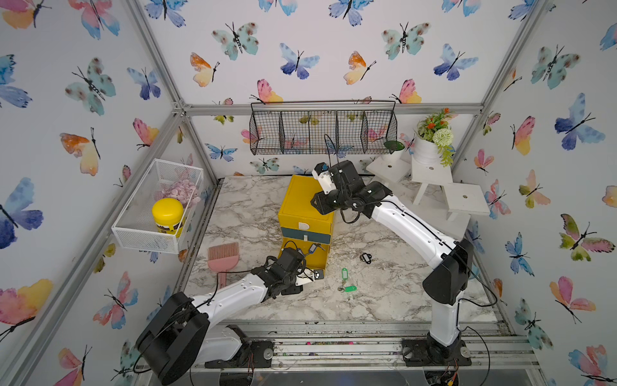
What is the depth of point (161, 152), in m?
0.811
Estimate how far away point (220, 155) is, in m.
1.162
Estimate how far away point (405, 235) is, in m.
0.536
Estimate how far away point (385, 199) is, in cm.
56.8
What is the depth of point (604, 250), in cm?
56.0
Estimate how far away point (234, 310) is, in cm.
51.6
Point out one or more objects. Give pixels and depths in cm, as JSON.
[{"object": "green tag key bunch", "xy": [345, 272], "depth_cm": 92.8}, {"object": "black key ring bunch", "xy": [366, 257], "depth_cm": 96.3}, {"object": "yellow lidded jar", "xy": [167, 213], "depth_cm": 64.6}, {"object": "white pot with flowers", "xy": [434, 143], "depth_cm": 86.3}, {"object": "small white pot green plant", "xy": [394, 148], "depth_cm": 105.7}, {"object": "pink flower bunch", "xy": [183, 191], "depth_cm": 70.1}]
